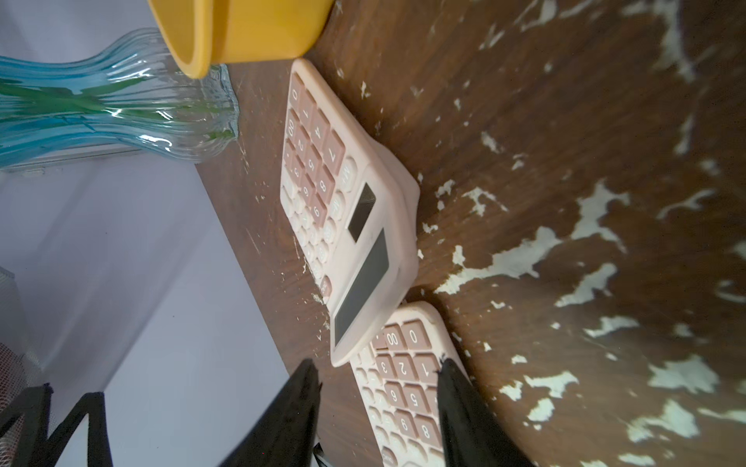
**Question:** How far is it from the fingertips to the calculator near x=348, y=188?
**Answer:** 79 millimeters.

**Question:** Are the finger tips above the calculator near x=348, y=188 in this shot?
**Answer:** No.

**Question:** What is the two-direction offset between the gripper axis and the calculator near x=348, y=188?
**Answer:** Left: 14 millimeters, then up: 46 millimeters.

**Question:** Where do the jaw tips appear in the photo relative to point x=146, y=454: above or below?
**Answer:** Above.

